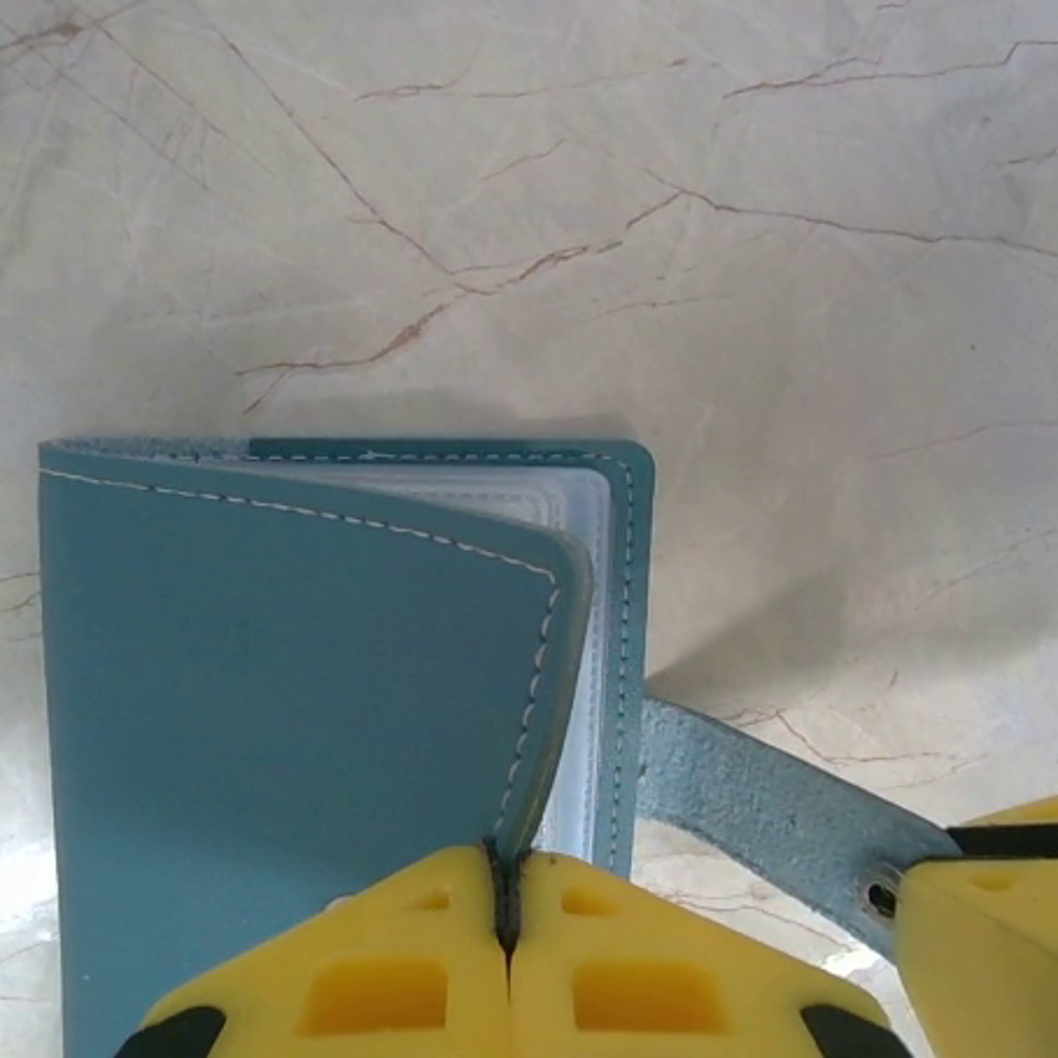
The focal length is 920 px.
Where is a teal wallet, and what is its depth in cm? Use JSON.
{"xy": [339, 658], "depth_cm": 10.7}
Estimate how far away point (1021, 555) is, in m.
0.165
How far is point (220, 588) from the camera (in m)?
0.109
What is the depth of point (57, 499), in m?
0.115
